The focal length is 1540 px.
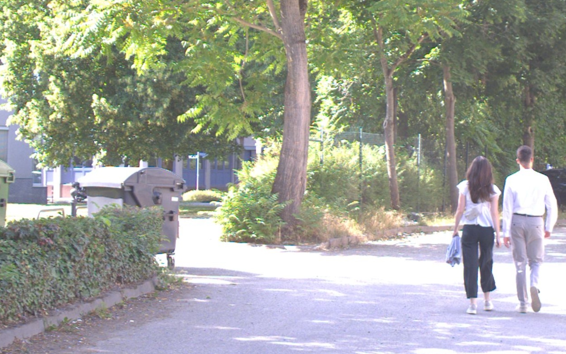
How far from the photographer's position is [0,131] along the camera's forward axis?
59.8m

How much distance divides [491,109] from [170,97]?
11419mm

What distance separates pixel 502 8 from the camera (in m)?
36.0

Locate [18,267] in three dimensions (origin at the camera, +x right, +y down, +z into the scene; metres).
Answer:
(-2.07, 0.70, 12.07)

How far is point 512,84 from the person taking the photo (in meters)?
42.0

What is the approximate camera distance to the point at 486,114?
47.5 m

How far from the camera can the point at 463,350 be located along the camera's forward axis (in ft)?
43.7

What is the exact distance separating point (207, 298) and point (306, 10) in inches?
431

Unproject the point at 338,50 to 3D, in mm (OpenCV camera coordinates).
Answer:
(1027, -2334, 28741)

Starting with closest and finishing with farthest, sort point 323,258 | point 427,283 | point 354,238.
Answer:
point 427,283, point 323,258, point 354,238

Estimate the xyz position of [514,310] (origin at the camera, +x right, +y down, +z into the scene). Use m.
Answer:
(2.54, 1.45, 16.95)

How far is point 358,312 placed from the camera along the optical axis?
16201 millimetres

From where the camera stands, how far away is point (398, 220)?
102ft

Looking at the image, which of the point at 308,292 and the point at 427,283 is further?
the point at 427,283

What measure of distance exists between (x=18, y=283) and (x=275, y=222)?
48.1 feet

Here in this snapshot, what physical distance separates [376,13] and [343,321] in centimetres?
1787

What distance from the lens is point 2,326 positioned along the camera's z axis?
11988mm

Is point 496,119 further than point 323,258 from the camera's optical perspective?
Yes

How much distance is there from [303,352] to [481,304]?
4.36 metres

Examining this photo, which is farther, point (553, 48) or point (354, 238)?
point (553, 48)

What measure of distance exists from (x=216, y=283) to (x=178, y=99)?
2228 centimetres

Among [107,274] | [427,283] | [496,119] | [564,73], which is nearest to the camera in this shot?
[107,274]

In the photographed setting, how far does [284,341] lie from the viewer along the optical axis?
1342 cm
